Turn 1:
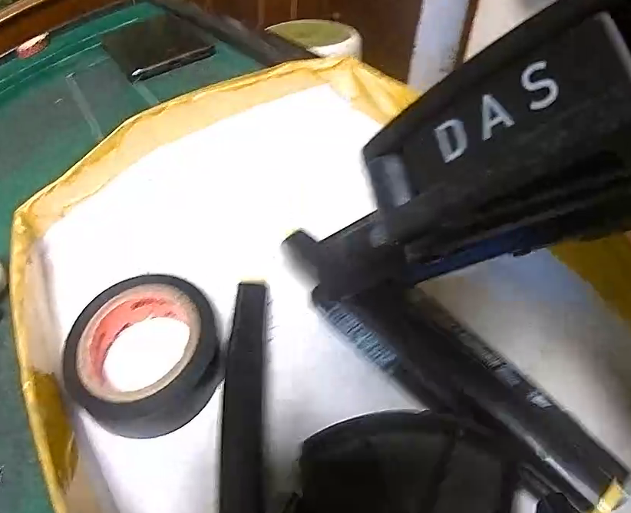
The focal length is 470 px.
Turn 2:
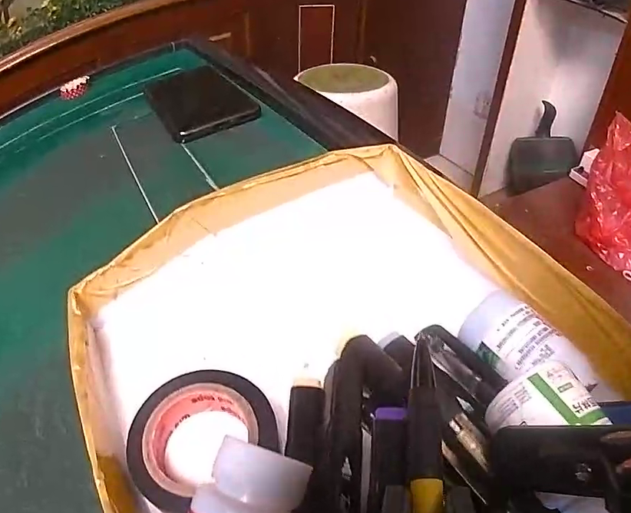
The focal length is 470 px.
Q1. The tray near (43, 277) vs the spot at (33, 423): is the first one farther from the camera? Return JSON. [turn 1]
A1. {"value": true}

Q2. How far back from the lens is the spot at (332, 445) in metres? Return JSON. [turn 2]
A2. {"value_m": 0.148}

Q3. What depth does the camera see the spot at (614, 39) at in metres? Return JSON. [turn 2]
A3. {"value_m": 0.928}

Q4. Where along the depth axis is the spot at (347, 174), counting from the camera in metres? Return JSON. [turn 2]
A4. {"value_m": 0.250}

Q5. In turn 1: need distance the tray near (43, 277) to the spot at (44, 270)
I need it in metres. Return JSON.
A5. {"value_m": 0.007}

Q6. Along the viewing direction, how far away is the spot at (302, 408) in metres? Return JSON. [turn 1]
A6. {"value_m": 0.150}

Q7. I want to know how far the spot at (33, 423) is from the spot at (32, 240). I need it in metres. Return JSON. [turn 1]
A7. {"value_m": 0.109}

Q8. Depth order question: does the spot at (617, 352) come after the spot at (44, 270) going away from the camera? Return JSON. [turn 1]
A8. {"value": false}

